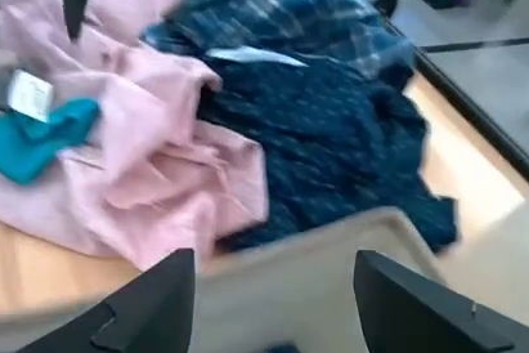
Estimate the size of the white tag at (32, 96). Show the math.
Physical span ≈ 3.9 cm
Endpoints: (9, 88), (50, 102)
Apparent span = √((50 − 9)² + (102 − 88)²) = 43 px
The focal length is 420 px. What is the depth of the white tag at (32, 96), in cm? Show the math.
Depth = focal length × physical span / apparent span = 420 × 3.9 / 43 = 38.1 cm
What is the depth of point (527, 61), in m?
2.67
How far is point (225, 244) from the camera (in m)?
0.37
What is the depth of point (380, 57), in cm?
51.5
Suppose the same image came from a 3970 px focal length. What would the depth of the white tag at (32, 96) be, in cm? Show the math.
Depth = focal length × physical span / apparent span = 3970 × 3.9 / 43 = 360.1 cm
